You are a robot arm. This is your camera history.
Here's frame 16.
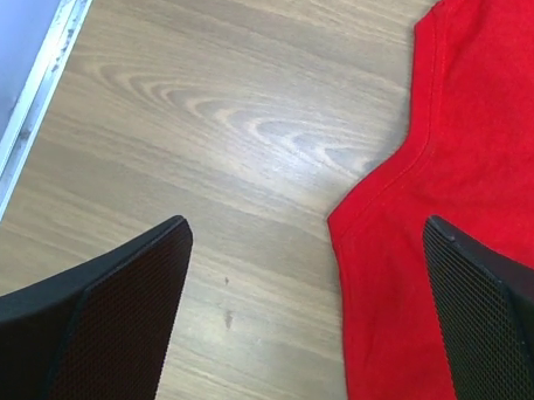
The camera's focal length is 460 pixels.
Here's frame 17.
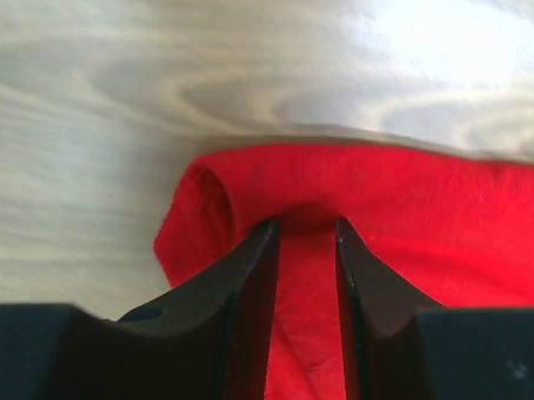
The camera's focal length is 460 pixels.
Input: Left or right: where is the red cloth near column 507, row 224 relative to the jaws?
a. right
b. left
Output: a
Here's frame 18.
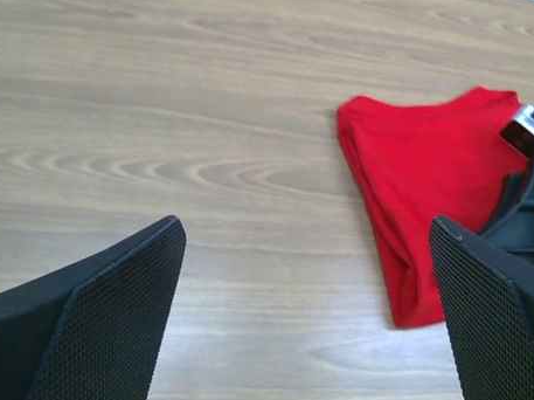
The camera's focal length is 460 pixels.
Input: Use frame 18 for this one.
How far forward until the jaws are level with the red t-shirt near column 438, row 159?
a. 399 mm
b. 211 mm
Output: b
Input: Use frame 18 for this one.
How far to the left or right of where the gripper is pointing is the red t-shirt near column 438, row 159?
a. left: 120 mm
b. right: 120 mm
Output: b
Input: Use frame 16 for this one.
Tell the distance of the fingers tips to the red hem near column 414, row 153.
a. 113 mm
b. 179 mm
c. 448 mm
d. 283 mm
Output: b
